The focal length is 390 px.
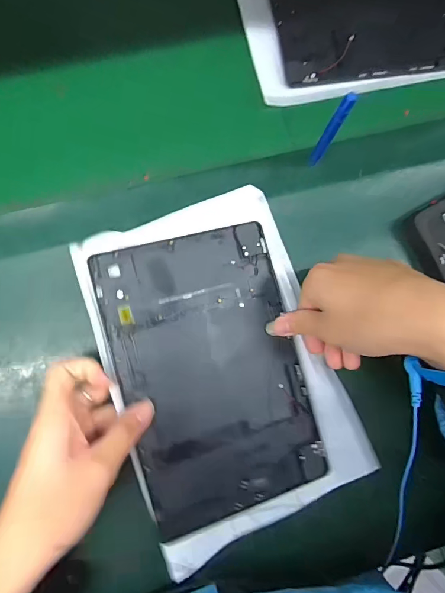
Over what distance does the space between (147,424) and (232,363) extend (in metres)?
0.086

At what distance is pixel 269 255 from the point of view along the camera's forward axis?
357 mm

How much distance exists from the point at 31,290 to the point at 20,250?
0.037m

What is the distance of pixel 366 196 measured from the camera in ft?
1.211

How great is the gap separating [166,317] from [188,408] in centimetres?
7.7

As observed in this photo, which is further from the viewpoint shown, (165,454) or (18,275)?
(18,275)

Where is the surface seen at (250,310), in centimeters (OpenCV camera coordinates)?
(2.5, 1.2, 35.0)

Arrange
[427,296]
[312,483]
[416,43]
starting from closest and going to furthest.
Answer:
[427,296] < [312,483] < [416,43]

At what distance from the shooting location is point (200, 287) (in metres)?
0.341

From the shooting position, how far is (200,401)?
32.2 centimetres

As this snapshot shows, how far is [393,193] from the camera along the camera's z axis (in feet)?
1.201

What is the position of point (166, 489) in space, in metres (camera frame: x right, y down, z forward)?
(-0.044, 0.153, 0.309)

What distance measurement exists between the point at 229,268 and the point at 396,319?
5.82 inches

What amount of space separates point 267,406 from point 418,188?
245 mm

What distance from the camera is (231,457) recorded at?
0.325 m

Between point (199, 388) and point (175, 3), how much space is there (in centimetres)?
38.5

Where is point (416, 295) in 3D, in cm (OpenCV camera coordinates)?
(12.7, -0.1, 25.5)

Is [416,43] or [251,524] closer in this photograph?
[251,524]

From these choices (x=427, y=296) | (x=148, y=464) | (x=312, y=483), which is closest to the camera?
(x=427, y=296)

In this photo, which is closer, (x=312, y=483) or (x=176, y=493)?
(x=176, y=493)

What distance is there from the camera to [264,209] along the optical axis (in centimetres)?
36.1

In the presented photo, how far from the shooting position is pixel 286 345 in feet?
1.157

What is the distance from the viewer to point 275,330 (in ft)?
1.141
